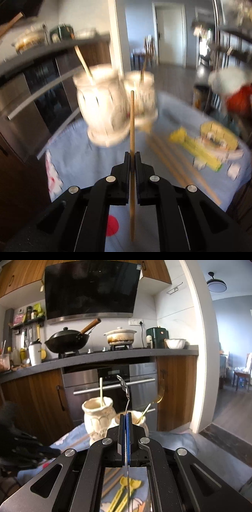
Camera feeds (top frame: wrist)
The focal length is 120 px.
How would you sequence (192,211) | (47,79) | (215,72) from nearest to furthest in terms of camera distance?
1. (192,211)
2. (47,79)
3. (215,72)

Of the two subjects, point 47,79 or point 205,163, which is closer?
point 205,163

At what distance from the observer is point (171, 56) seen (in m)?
3.045

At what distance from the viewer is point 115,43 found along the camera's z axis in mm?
868

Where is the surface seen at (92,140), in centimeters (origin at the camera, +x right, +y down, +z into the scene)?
(-7.3, 3.1, 25.0)

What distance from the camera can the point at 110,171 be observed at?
0.684 ft

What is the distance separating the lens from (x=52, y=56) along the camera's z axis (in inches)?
18.12

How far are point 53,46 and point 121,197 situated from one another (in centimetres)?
60.6

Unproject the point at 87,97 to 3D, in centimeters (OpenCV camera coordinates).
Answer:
(-6.2, -4.5, 18.4)

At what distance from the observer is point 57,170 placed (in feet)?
0.678

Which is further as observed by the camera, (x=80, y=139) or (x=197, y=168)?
(x=80, y=139)

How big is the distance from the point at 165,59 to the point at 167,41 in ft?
2.077

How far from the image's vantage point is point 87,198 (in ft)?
0.208

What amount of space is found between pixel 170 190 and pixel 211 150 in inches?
8.62

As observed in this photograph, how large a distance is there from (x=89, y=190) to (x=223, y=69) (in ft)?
2.515

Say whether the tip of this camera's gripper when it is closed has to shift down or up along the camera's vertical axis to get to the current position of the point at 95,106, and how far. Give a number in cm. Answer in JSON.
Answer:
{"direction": "up", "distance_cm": 6.7}

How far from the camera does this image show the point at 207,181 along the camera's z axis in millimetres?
161

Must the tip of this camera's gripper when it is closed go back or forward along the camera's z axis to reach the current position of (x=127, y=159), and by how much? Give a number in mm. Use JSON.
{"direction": "back", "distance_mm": 23}

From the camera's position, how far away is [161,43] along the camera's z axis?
2.900 metres

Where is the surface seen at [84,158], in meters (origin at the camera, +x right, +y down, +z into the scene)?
(-0.087, 0.067, 0.231)

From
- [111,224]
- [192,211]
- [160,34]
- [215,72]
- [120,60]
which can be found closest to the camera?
[192,211]

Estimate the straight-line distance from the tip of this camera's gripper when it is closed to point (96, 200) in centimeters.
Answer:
7.7

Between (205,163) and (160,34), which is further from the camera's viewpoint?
(160,34)

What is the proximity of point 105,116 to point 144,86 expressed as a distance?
97 mm

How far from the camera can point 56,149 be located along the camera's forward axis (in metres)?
0.247

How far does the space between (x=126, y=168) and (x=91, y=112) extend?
132mm

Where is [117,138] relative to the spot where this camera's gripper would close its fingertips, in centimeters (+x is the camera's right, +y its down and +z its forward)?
(-2.4, -0.9, 11.9)
